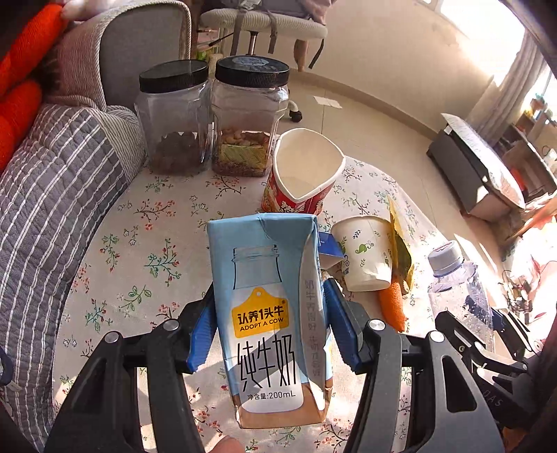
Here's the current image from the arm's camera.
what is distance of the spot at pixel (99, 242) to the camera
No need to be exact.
Close to 8 in.
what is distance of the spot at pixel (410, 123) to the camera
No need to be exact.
Close to 52 in.
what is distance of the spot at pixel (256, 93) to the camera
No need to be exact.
Close to 8 in.
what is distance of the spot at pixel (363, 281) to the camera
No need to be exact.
Close to 8 in.
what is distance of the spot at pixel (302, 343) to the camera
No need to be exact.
Close to 3 in.
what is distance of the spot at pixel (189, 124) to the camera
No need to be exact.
Close to 9 in.
